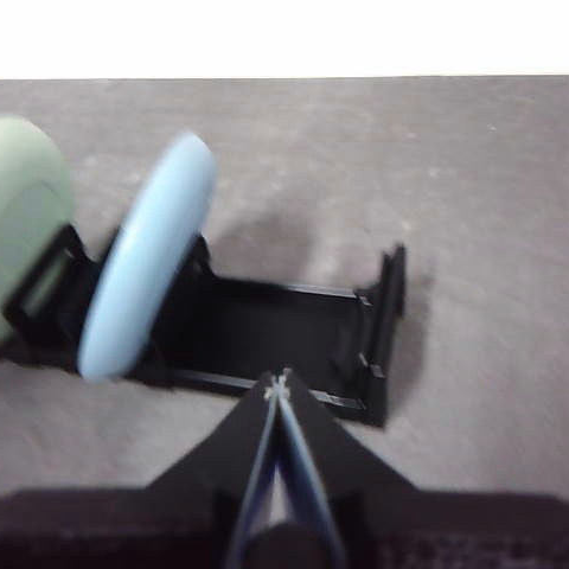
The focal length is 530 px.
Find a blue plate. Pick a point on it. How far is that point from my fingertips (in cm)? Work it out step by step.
Where the fingertips would meet: at (278, 385), depth ~ 13.4 cm
Blue plate: at (157, 236), depth ~ 32.4 cm
Forward = object depth - fingertip depth = 32.4 - 13.4 = 19.0 cm
Right of the fingertips ~ -7.4 cm
Down from the fingertips ~ -5.4 cm
Straight-line distance = sqrt(forward**2 + right**2 + down**2) = sqrt(19.0**2 + (-7.4)**2 + (-5.4)**2) = 21.1 cm
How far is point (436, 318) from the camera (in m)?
0.455
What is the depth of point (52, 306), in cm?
47.9
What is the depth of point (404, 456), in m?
0.382
